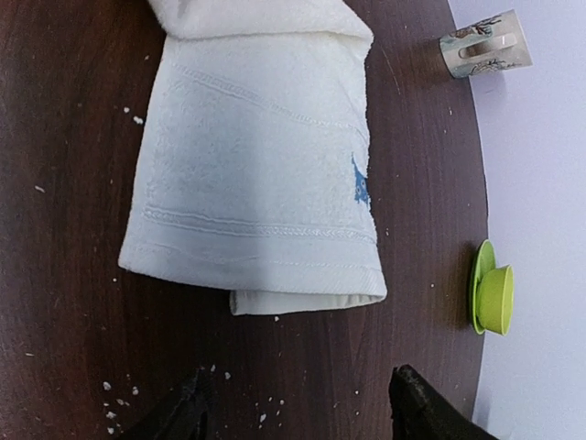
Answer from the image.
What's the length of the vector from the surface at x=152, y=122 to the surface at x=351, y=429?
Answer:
252 mm.
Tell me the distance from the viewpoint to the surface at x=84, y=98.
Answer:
102 mm.
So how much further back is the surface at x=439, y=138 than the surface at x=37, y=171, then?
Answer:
256 mm.
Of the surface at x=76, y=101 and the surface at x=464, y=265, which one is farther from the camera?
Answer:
The surface at x=464, y=265.
